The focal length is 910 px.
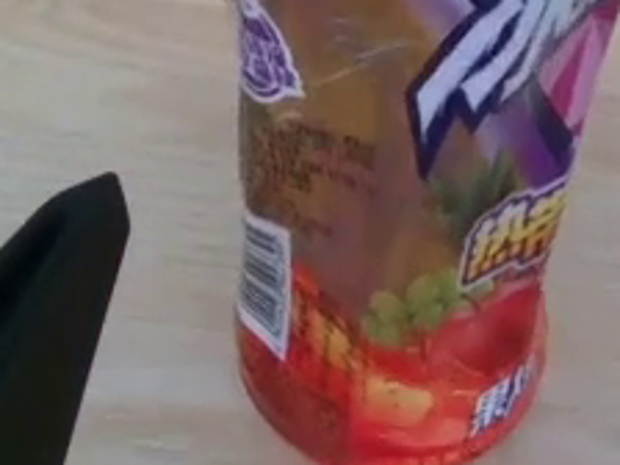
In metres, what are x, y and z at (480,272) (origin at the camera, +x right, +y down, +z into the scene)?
(0.028, 0.007, 0.146)

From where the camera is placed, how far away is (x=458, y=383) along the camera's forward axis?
168 millimetres

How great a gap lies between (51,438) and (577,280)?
0.159 metres

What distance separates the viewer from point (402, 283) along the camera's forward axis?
0.145 m

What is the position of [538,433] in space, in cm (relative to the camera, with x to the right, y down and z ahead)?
(5.2, 4.6, 20.0)

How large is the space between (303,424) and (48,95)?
153mm

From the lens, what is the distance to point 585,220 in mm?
240

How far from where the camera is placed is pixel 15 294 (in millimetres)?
100

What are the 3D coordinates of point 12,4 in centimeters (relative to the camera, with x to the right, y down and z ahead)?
(-10.0, -7.8, 32.0)

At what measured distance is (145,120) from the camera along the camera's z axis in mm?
279

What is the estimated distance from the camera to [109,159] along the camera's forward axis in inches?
10.56

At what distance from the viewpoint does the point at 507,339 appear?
164 millimetres

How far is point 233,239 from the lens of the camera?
9.68 inches

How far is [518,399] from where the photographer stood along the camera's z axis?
0.625 ft
